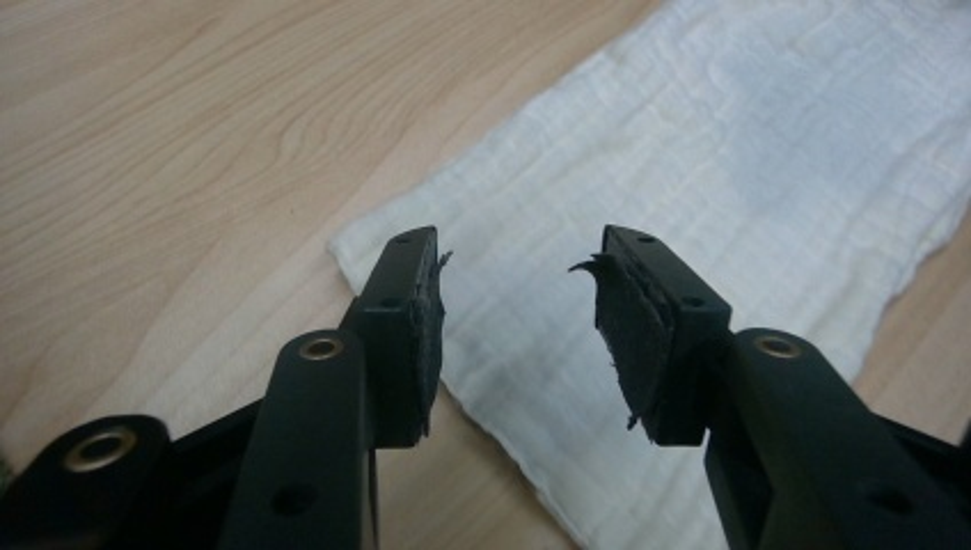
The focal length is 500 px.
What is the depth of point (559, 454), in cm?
13.9
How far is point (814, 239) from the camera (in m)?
0.174
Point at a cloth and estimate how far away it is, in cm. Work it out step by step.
Position in the image: (688, 207)
Opposite edges: (586, 61), (859, 367)
Span in the image = √((859 - 586)² + (367 - 61)²) = 410 px
True span ≈ 14.9 cm
Distance = focal length × true span / span in the image = 500 × 14.9 / 410 = 18.2 cm
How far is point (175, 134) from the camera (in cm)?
18.0
